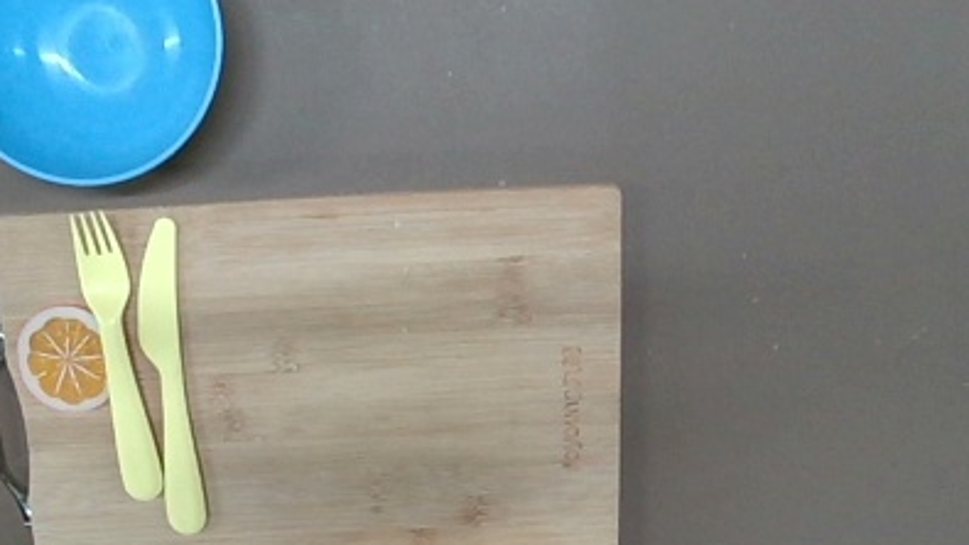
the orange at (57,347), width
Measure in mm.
45
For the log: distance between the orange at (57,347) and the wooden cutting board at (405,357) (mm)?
186
